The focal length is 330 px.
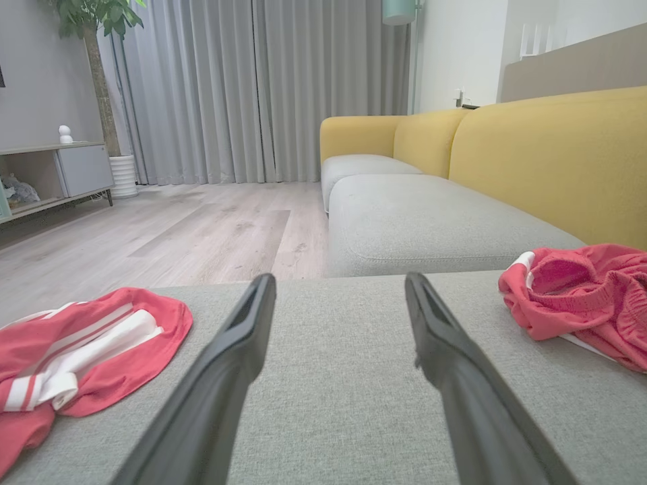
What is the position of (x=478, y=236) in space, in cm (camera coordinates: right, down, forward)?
(33.4, -1.4, 69.6)

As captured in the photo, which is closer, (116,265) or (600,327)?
(600,327)

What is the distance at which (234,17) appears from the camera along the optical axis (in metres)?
3.254

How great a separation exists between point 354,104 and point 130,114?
2322 mm

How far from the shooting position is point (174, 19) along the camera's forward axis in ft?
10.635

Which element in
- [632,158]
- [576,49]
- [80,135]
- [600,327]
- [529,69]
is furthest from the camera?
[80,135]

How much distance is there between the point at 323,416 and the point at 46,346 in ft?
0.779

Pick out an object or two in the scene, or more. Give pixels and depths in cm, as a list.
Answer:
- striped garment [41, 364]: 27.2 cm

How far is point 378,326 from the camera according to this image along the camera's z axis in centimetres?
33.7

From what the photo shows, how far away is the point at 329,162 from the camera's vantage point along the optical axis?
8.015 ft

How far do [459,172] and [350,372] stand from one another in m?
1.468

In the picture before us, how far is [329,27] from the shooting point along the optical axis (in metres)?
3.304

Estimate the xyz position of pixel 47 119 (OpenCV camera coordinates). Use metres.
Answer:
(-2.027, -0.905, 2.464)

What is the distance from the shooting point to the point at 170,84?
3.416 m

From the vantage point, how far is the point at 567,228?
0.824 m

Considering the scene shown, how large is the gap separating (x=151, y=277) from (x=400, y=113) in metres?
3.067

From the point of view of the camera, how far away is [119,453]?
21.5 centimetres

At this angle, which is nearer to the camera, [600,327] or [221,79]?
[600,327]
